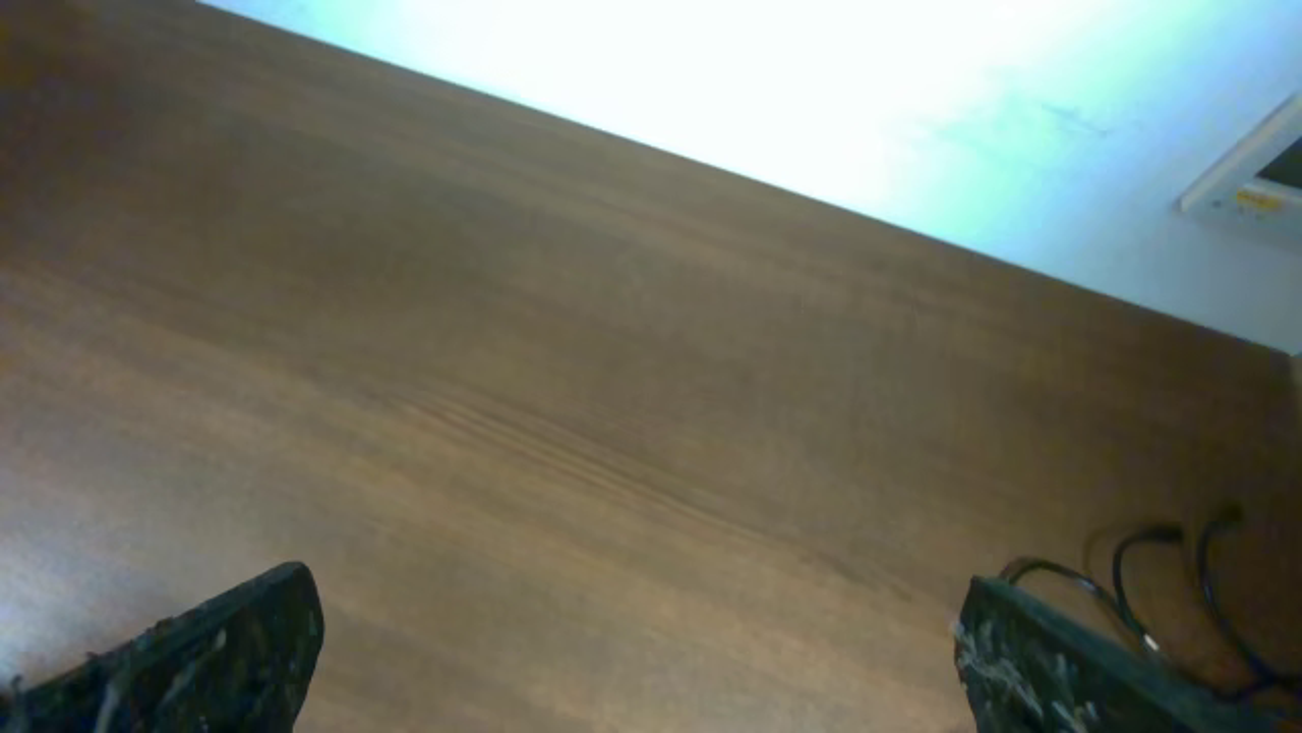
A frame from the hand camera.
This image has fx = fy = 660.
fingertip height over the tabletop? I'd estimate 18.6 inches.
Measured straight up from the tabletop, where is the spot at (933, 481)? Its height is 0.0 inches.
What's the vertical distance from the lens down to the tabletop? It's 22.5 inches up.
